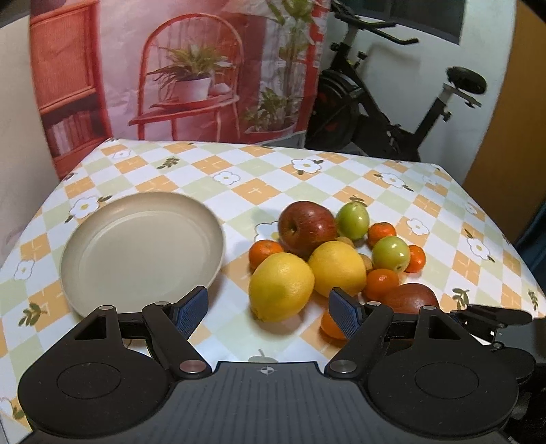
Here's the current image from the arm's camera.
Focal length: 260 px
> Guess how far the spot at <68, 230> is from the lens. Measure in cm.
It's roughly 28.5 cm from the lens.
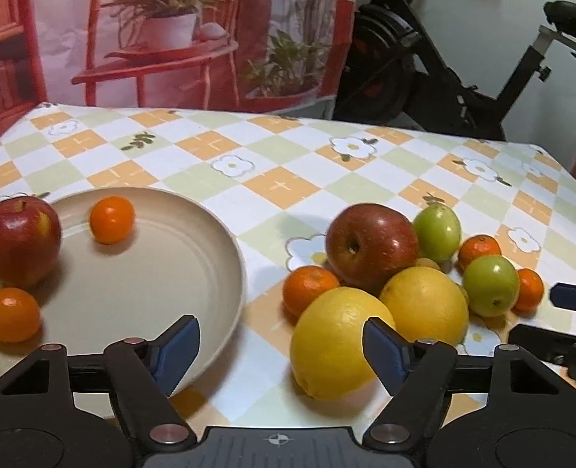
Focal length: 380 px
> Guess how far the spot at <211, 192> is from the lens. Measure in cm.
It's roughly 34.4 cm from the lens.
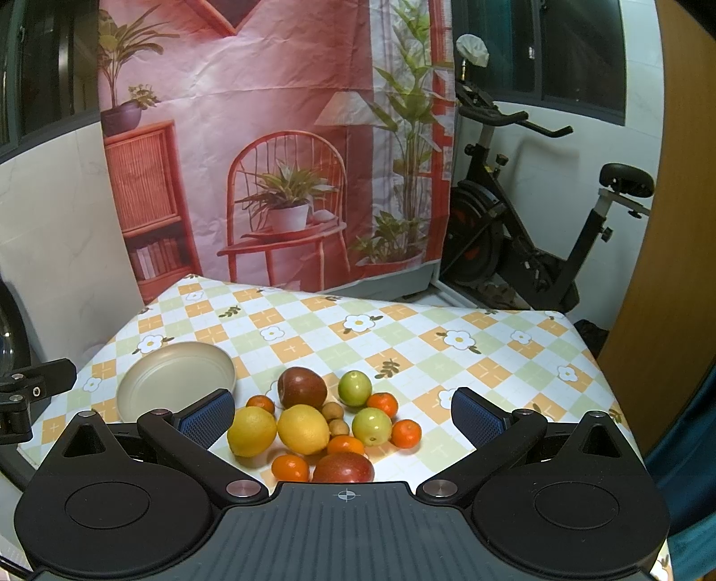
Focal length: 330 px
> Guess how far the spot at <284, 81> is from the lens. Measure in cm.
It's roughly 81.6 cm from the lens.
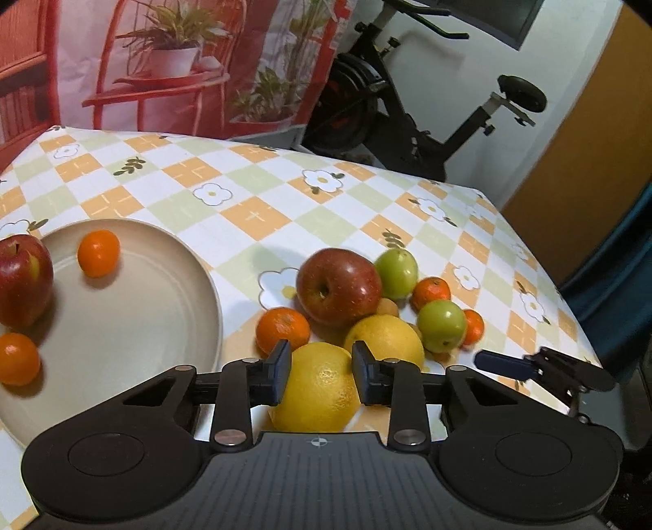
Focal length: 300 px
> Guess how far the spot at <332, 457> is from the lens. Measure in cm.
It's roughly 5.5 cm from the lens.
